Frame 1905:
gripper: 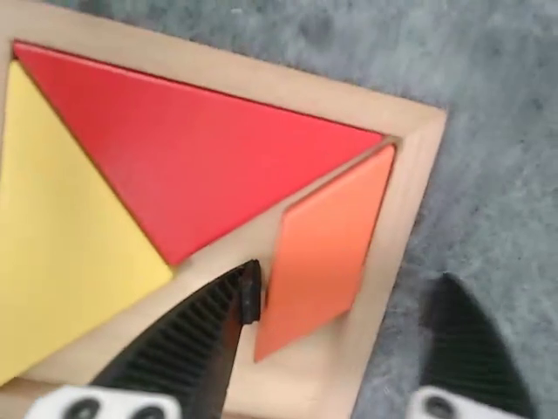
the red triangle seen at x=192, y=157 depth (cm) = 10.3
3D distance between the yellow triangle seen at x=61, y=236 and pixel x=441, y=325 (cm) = 10.1
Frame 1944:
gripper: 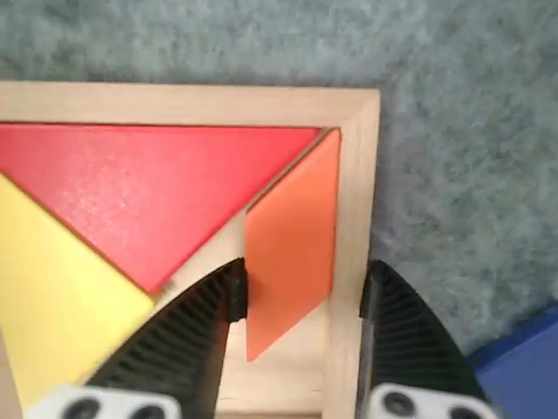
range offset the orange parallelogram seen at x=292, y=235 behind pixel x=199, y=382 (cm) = 3.1
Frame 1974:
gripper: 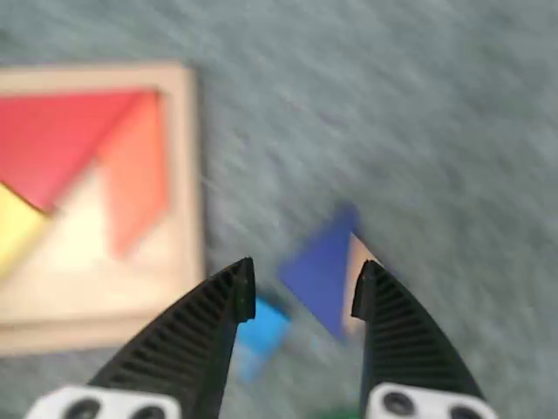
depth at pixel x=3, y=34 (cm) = 16.6
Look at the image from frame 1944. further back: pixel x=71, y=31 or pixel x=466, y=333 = pixel x=466, y=333
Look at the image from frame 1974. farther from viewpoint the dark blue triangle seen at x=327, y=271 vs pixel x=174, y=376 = dark blue triangle seen at x=327, y=271
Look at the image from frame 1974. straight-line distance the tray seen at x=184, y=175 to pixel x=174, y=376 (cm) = 10.5
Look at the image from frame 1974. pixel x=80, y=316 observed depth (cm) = 17.7
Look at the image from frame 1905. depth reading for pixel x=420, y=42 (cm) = 10.6
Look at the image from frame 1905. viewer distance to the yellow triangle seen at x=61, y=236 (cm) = 10.7
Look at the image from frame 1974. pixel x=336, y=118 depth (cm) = 18.0
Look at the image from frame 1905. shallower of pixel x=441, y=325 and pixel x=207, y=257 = pixel x=441, y=325
